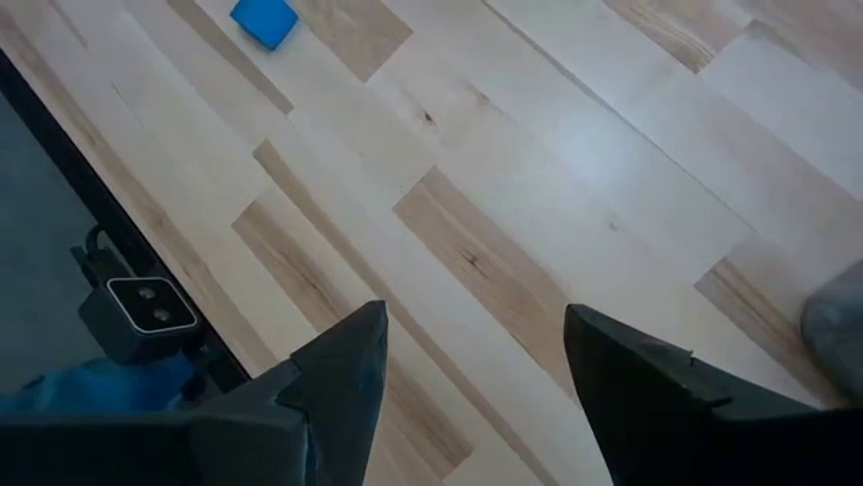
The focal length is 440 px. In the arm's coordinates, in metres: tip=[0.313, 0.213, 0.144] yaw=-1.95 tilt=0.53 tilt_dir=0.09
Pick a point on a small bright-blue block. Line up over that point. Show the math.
Small bright-blue block: at (271, 22)
Where the gripper would land: (521, 305)
Gap right in the picture ≈ -0.158 m
Gap up in the picture ≈ 0.183 m
Picture right, in the arm's axes = (cos(yaw), sin(yaw)) = (cos(-1.95), sin(-1.95)) = (-0.370, -0.929)
Picture up, in the arm's axes = (-sin(yaw), cos(yaw)) = (0.929, -0.370)
Move = gap right * picture right + gap up * picture up = -0.158 * (-0.370, -0.929) + 0.183 * (0.929, -0.370) = (0.228, 0.079) m
Target = tip + move = (0.313, 0.213) + (0.228, 0.079) = (0.541, 0.292) m
Length of the move = sqrt(0.228^2 + 0.079^2) = 0.241 m
Lined up to begin with (within 0.02 m)? 0.241 >= 0.02, so no
